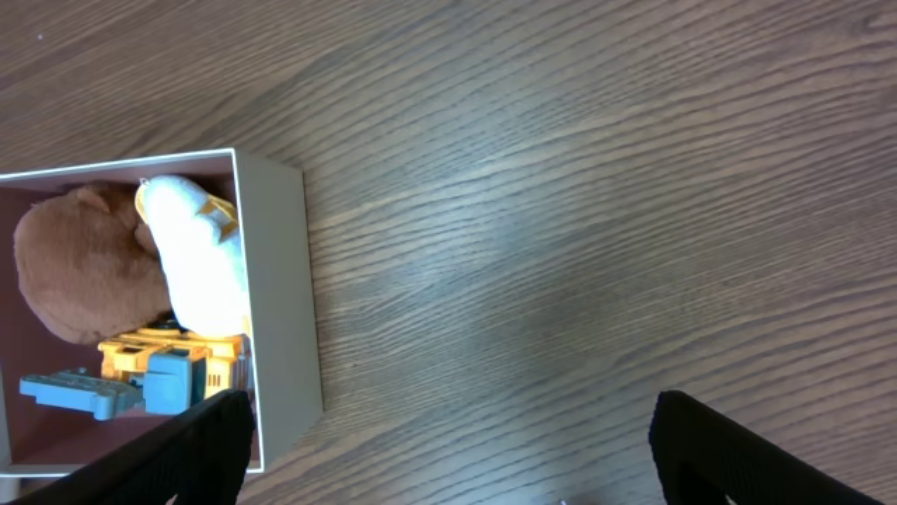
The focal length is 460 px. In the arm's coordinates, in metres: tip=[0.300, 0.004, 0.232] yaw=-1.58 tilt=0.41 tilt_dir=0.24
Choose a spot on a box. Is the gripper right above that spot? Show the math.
Box: pixel (53, 439)
Going straight down, the gripper lands at: (481, 287)
Offset right in the picture ≈ -0.301 m
Offset up in the picture ≈ -0.109 m
Picture right, in the arm's axes = (cos(yaw), sin(yaw)) = (cos(-1.58), sin(-1.58)) = (-0.009, -1.000)
Picture up, in the arm's axes = (-sin(yaw), cos(yaw)) = (1.000, -0.009)
Move = offset right × picture right + offset up × picture up = -0.301 × (-0.009, -1.000) + (-0.109) × (1.000, -0.009) = (-0.106, 0.302) m
New position = tip + move = (0.300, 0.004) + (-0.106, 0.302) = (0.194, 0.306) m
Length of the move = √((-0.106)² + 0.302²) = 0.320 m
Lined up (within 0.02 m)? 0.320 ≥ 0.02, so no
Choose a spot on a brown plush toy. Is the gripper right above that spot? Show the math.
Brown plush toy: pixel (91, 278)
Going straight down, the gripper lands at: (481, 287)
Offset right in the picture ≈ -0.251 m
Offset up in the picture ≈ 0.010 m
Picture right, in the arm's axes = (cos(yaw), sin(yaw)) = (cos(-1.58), sin(-1.58)) = (-0.009, -1.000)
Picture up, in the arm's axes = (-sin(yaw), cos(yaw)) = (1.000, -0.009)
Move = offset right × picture right + offset up × picture up = -0.251 × (-0.009, -1.000) + 0.010 × (1.000, -0.009) = (0.012, 0.251) m
New position = tip + move = (0.300, 0.004) + (0.012, 0.251) = (0.312, 0.255) m
Length of the move = √(0.012² + 0.251²) = 0.251 m
Lined up (within 0.02 m)? 0.251 ≥ 0.02, so no
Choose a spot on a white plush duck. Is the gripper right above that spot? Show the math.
White plush duck: pixel (191, 218)
Going straight down, the gripper lands at: (481, 287)
Offset right in the picture ≈ -0.188 m
Offset up in the picture ≈ 0.049 m
Picture right, in the arm's axes = (cos(yaw), sin(yaw)) = (cos(-1.58), sin(-1.58)) = (-0.009, -1.000)
Picture up, in the arm's axes = (-sin(yaw), cos(yaw)) = (1.000, -0.009)
Move = offset right × picture right + offset up × picture up = -0.188 × (-0.009, -1.000) + 0.049 × (1.000, -0.009) = (0.051, 0.188) m
New position = tip + move = (0.300, 0.004) + (0.051, 0.188) = (0.351, 0.192) m
Length of the move = √(0.051² + 0.188²) = 0.195 m
Lined up (within 0.02 m)? 0.195 ≥ 0.02, so no
